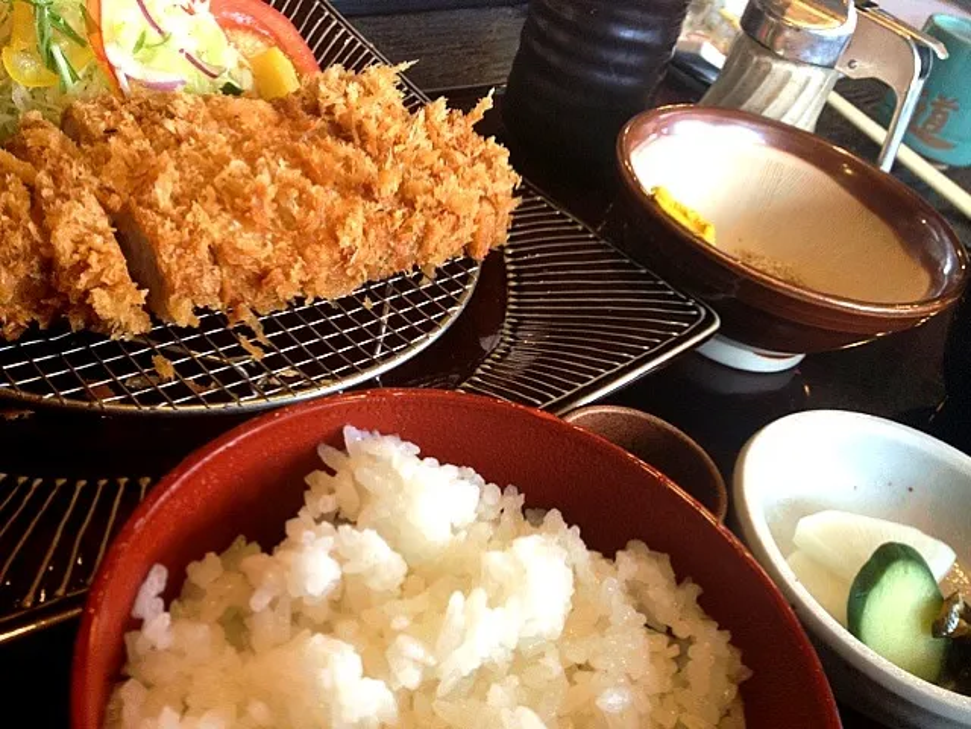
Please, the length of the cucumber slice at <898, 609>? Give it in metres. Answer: Looks like 0.036 metres.
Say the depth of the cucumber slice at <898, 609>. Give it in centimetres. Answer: Roughly 35.6 centimetres from the viewpoint.
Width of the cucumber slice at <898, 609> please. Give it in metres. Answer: The cucumber slice at <898, 609>: about 0.025 metres.
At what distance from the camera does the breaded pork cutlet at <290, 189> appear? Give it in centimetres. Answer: 41.0 centimetres or so.
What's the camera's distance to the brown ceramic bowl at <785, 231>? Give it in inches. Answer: About 20.1 inches from the camera.
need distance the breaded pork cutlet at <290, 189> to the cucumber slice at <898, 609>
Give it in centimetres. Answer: Roughly 20.8 centimetres in a straight line.
